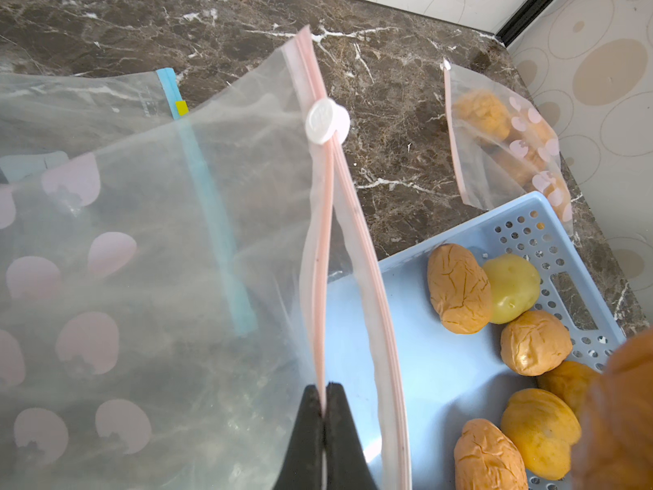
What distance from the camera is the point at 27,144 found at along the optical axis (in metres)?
0.212

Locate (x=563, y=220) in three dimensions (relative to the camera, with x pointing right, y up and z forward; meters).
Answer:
(0.332, 0.032, 0.389)

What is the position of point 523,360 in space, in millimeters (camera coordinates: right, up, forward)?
(212, -117, 300)

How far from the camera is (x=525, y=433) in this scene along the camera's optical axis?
26.1 centimetres

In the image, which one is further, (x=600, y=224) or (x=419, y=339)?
(x=600, y=224)

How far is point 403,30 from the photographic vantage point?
0.483 meters

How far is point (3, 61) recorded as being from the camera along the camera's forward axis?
22.4cm

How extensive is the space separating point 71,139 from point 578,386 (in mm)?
528

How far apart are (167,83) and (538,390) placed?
0.486 meters

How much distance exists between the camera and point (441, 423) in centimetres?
27.9

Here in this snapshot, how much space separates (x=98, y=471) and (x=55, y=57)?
1.045 feet

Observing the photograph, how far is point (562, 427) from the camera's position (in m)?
0.260

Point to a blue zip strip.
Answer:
(204, 178)

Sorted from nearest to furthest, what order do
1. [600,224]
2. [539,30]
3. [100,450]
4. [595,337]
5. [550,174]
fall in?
[100,450]
[595,337]
[550,174]
[600,224]
[539,30]

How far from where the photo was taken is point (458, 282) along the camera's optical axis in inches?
11.23

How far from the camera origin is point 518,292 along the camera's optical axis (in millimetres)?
310

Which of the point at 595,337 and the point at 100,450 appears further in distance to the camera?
the point at 595,337

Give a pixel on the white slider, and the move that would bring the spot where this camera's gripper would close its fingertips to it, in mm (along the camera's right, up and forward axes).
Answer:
(328, 121), offset (2, 93, 7)

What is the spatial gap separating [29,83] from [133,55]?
89 mm

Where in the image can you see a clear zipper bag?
[124, 297]
